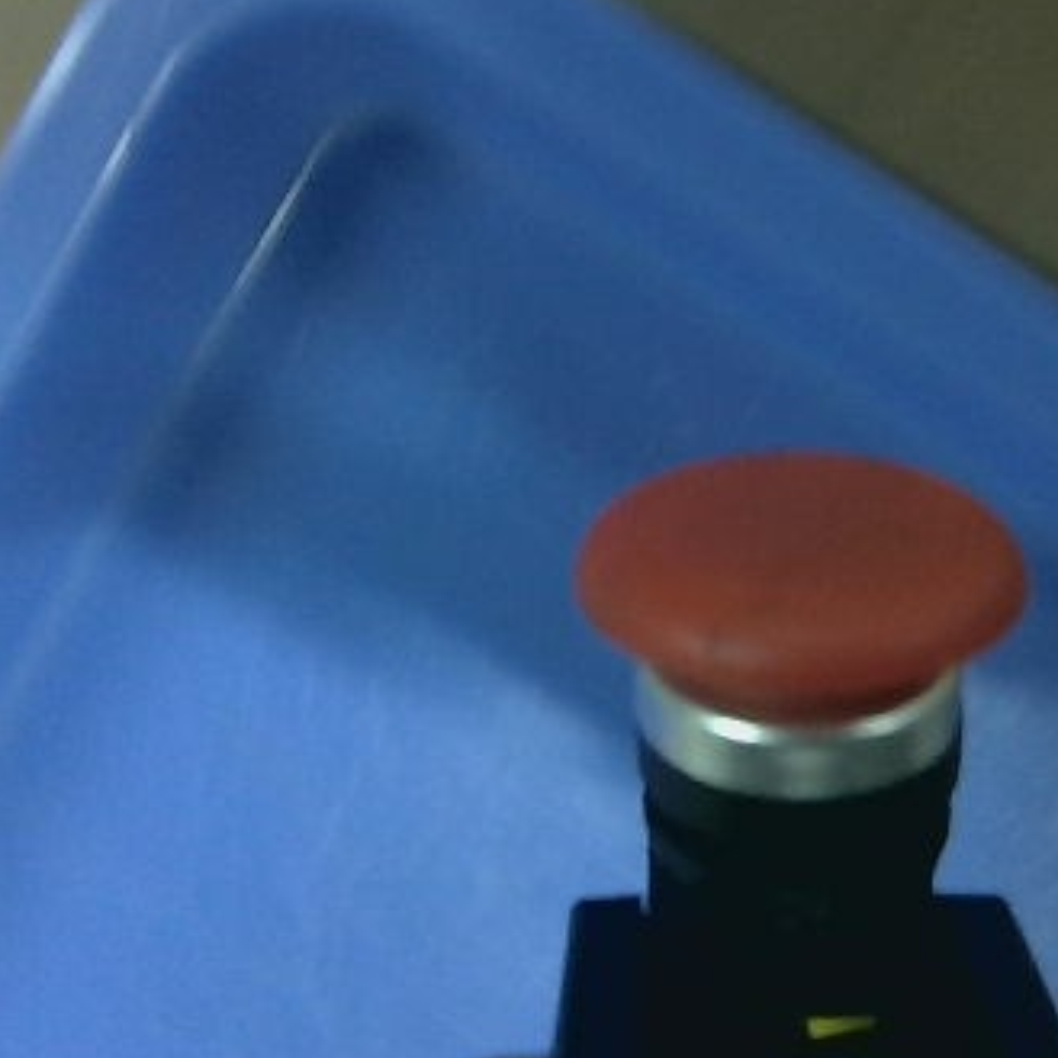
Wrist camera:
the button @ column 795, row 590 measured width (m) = 0.037
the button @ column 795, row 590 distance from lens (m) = 0.118
